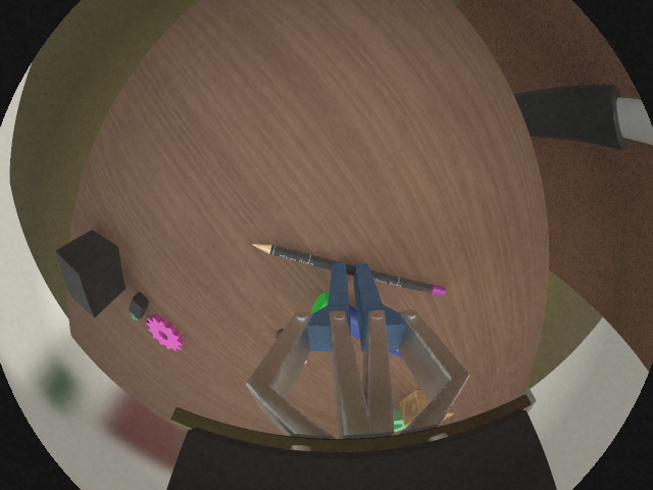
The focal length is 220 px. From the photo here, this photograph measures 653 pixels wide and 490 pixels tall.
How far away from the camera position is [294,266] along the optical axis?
0.463 feet

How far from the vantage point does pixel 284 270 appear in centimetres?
14.2

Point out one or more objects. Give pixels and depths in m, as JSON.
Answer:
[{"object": "block", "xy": [95, 272], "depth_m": 0.110}, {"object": "gear", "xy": [168, 329], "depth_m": 0.167}, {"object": "plug", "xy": [138, 306], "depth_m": 0.149}, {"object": "pencil", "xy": [350, 268], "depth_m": 0.134}]

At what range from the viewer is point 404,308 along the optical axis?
0.507ft

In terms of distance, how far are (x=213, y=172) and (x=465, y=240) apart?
0.174 meters

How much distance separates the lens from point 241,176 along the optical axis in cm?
11.7

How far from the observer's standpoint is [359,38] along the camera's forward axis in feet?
0.269

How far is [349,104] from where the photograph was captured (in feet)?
0.329

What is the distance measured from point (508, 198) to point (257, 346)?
0.242m

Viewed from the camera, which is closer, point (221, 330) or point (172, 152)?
point (172, 152)

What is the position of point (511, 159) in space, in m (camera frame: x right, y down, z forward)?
(0.132, -0.060, 0.105)

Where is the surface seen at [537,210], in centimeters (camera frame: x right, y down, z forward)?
(17.7, -2.9, 11.8)

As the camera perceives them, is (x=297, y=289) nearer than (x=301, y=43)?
No

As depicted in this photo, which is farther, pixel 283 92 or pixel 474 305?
pixel 474 305

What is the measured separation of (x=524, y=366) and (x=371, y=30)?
0.495 m

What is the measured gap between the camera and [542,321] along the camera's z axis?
173 millimetres

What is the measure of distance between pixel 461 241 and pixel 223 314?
19.4cm

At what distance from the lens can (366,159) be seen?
113mm
